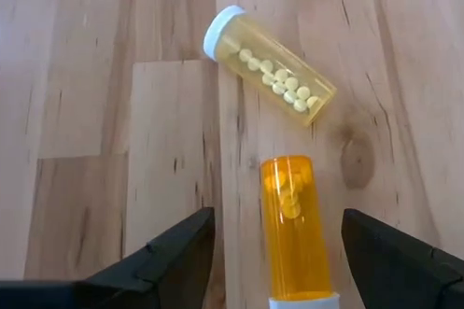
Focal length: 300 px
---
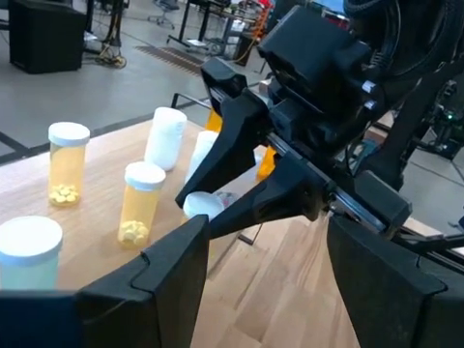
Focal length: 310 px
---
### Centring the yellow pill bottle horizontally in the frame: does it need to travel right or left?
right

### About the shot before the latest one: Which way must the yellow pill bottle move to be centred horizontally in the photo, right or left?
left

